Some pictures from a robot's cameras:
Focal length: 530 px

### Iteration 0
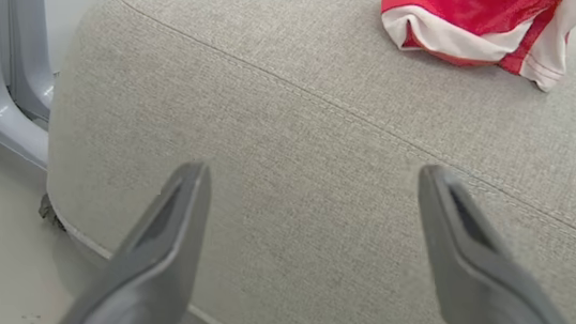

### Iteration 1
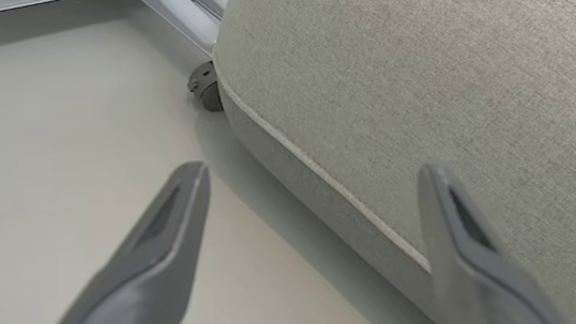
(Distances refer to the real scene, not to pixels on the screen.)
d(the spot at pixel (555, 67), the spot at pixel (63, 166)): 43.0 centimeters.
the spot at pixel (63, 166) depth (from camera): 50.9 centimeters.
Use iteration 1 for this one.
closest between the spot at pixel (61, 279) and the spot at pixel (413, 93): The spot at pixel (413, 93).
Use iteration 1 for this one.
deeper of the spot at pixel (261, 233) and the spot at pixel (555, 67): The spot at pixel (261, 233).
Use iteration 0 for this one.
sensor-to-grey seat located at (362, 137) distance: 33.1 centimeters.
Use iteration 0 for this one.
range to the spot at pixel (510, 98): 35.4 centimeters.
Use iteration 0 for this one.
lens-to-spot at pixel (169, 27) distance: 38.0 centimeters.
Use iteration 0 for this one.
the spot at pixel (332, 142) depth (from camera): 33.4 centimeters.
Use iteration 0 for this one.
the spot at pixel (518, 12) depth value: 34.4 centimeters.
